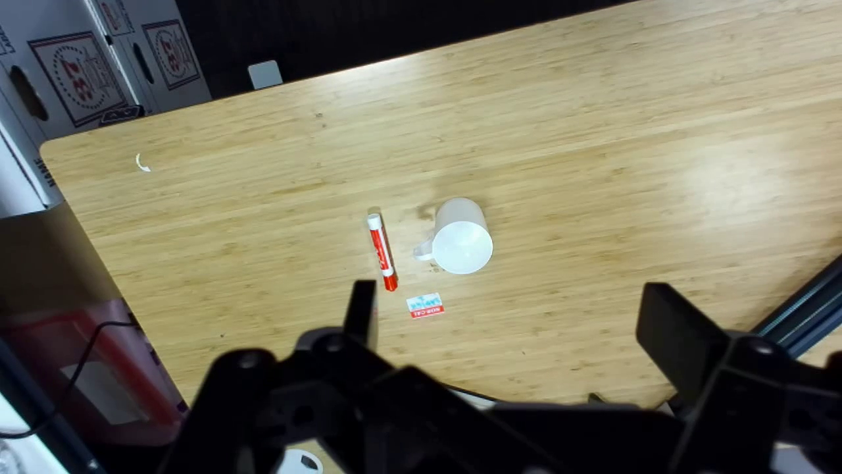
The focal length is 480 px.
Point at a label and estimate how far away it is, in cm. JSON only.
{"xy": [425, 305], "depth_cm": 73.0}
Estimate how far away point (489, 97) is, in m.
0.572
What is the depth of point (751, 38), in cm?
52.9
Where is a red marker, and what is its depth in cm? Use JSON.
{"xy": [375, 222], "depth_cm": 64.8}
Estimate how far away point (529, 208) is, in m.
0.641
